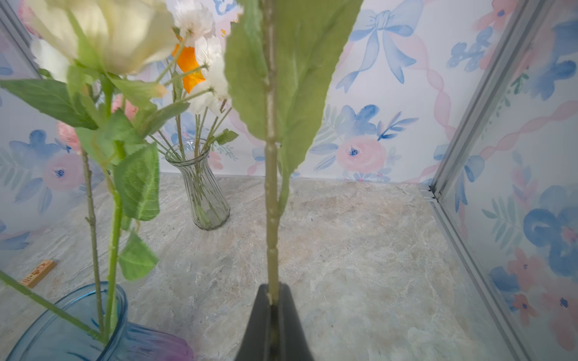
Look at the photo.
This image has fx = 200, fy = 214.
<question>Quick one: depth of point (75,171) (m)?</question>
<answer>0.743</answer>
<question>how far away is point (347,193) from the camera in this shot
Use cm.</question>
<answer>62.1</answer>
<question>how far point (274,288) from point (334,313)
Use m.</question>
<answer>0.373</answer>
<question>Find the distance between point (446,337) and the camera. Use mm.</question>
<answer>347</answer>
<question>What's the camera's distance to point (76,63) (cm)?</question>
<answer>12.2</answer>
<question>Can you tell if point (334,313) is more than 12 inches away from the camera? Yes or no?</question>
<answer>yes</answer>
